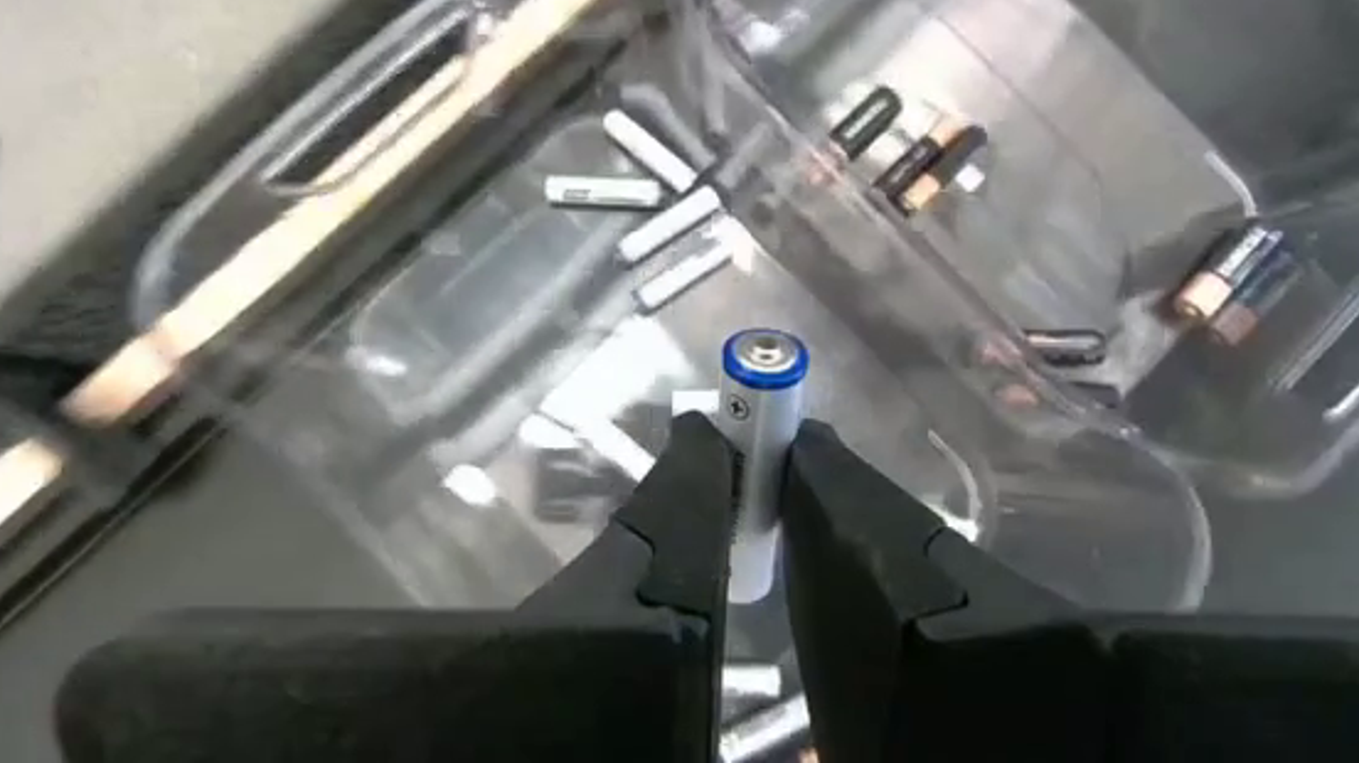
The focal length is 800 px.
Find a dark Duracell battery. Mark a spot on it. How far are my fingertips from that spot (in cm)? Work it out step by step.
Where the fingertips would meet: pixel (753, 466), depth ≈ 11.0 cm
Dark Duracell battery: pixel (872, 119), depth ≈ 32.0 cm
Forward = object depth - fingertip depth = 32.0 - 11.0 = 21.0 cm
Right of the fingertips ≈ 6.8 cm
Down from the fingertips ≈ -10.3 cm
Total distance = sqrt(forward^2 + right^2 + down^2) = sqrt(21.0^2 + 6.8^2 + (-10.3)^2) = 24.4 cm
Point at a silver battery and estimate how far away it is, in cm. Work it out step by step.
Location: (592, 193)
Edge pixels: (544, 190), (660, 194)
Size in pixels = sqrt((660 - 544)^2 + (194 - 190)^2) = 116 px
Real size ≈ 4.5 cm
Depth = focal length * real size / size in pixels = 800 * 4.5 / 116 = 31.0 cm
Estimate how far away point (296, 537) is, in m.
0.298
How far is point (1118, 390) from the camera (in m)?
0.309
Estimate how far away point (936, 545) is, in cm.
7.0
